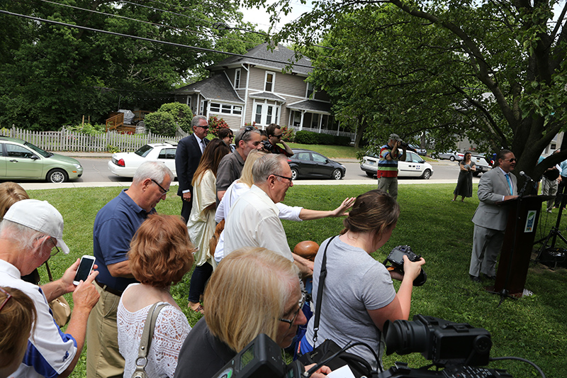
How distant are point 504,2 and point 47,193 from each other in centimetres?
1201

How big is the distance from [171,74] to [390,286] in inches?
1335

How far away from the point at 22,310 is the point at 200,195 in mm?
3803

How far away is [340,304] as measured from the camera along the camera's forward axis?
93.1 inches

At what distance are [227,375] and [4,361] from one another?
3.08 ft

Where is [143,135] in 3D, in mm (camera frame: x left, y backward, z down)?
(8914, -25172, -3385)

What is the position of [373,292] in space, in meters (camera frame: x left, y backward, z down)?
(-0.50, -2.22, 0.58)

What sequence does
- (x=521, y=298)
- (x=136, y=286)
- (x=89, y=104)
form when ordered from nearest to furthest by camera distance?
(x=136, y=286) < (x=521, y=298) < (x=89, y=104)

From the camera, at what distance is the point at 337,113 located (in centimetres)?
1065

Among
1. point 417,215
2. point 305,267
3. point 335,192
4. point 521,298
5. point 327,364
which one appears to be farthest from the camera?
point 335,192

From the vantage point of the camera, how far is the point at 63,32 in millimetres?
27234

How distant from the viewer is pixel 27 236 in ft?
7.41

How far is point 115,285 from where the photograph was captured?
2834 mm

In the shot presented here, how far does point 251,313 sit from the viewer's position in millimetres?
1550

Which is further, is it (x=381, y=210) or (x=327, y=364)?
(x=381, y=210)

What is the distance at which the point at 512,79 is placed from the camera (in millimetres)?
8352

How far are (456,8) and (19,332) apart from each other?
32.3 feet

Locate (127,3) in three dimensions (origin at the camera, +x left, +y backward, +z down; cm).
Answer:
(1201, -3038, -1427)

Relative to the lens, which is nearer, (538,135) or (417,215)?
(538,135)

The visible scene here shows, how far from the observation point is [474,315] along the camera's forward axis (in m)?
5.32

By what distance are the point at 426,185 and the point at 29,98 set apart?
27.2 m

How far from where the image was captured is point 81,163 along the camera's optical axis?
18.8m

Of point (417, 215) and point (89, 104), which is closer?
point (417, 215)
